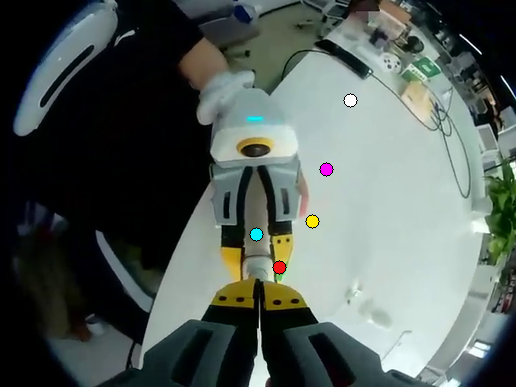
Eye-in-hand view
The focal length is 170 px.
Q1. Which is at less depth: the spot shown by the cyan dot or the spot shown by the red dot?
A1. the spot shown by the red dot

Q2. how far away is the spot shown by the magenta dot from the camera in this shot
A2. 25.5 centimeters

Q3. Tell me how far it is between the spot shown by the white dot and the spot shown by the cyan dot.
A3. 31.7 centimeters

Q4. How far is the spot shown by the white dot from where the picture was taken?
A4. 27.8 centimeters

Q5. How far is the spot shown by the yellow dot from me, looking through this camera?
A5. 24.4 centimeters

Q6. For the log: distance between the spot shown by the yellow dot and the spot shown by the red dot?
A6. 10.6 centimeters

